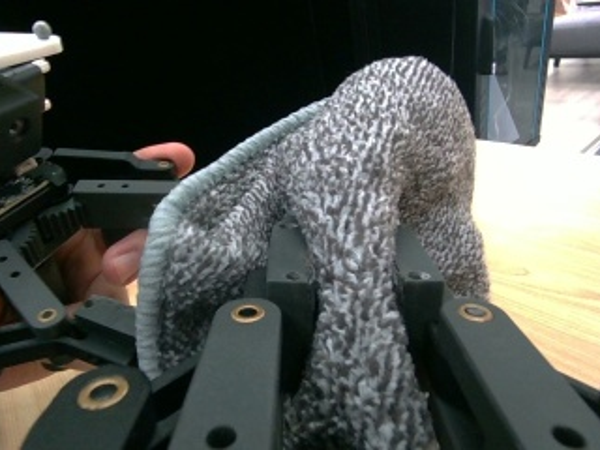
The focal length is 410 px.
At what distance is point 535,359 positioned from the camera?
6.0 cm

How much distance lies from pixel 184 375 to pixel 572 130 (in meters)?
2.449

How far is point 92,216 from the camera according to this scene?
175mm

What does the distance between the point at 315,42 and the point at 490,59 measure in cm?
59.7

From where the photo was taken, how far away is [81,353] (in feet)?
0.402

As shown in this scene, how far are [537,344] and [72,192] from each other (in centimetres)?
27.5

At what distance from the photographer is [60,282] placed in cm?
18.9

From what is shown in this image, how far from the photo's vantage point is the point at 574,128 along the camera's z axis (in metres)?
2.031

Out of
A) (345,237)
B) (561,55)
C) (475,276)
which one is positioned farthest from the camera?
(561,55)

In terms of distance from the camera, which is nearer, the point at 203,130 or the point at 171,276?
the point at 171,276

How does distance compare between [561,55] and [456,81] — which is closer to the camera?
[456,81]

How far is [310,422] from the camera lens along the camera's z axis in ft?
0.238

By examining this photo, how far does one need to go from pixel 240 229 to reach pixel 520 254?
0.310 meters

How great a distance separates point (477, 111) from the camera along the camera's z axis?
1424 mm

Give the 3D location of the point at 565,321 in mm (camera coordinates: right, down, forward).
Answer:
(176, 64, 266)

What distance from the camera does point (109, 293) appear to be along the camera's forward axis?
203 millimetres

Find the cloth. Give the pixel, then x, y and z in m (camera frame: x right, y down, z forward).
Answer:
(349,216), at (0.010, -0.002, 0.081)

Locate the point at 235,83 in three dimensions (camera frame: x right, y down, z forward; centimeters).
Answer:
(-18.7, -41.2, 118.5)
